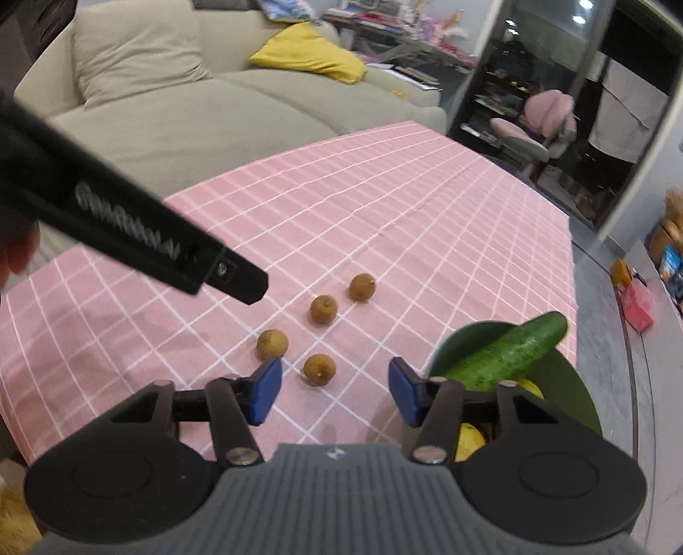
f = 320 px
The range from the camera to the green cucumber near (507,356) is 201mm.
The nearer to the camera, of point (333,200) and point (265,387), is point (265,387).
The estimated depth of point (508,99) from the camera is 2022mm.
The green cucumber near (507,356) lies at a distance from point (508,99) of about 2760mm.
